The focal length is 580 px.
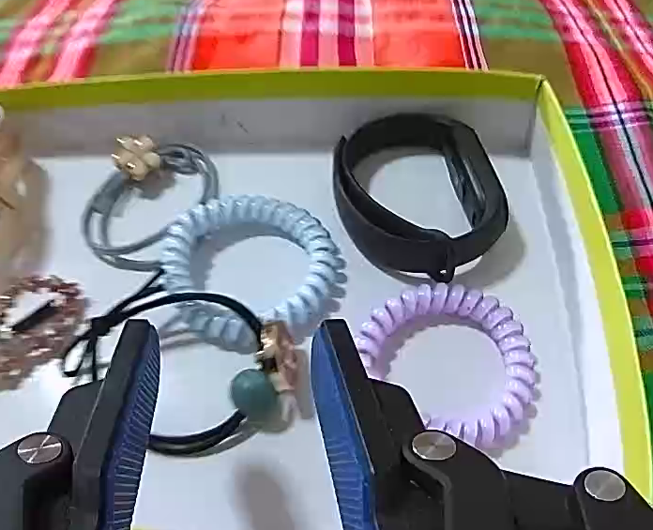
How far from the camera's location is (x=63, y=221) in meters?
0.199

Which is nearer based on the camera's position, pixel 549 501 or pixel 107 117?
pixel 549 501

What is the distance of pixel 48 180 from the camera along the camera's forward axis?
8.28 inches

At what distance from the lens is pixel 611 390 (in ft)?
0.459

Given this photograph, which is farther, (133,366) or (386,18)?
(386,18)

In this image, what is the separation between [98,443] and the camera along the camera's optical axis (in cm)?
8.0

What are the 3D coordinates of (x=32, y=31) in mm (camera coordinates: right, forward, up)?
(-163, 275, 130)

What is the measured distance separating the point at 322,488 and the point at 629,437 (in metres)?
0.080

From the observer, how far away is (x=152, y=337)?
11.1cm

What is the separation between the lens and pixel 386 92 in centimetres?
20.1

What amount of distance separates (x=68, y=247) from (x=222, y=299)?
0.223 ft

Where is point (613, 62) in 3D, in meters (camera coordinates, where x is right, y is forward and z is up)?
(0.142, 0.242, 0.091)

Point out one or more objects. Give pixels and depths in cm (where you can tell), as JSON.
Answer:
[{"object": "blue spiral tie", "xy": [252, 251]}, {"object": "purple spiral tie", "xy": [449, 362]}, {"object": "grey flower tie", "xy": [142, 174]}, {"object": "black band", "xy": [416, 192]}, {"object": "teal bead", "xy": [256, 388], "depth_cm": 15.1}]

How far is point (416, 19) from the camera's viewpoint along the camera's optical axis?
0.841ft

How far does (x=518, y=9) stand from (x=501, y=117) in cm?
10.6

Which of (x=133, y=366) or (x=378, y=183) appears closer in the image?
(x=133, y=366)

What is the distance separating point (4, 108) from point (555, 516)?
23.5 cm

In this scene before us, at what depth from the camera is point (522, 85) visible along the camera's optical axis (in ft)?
0.639
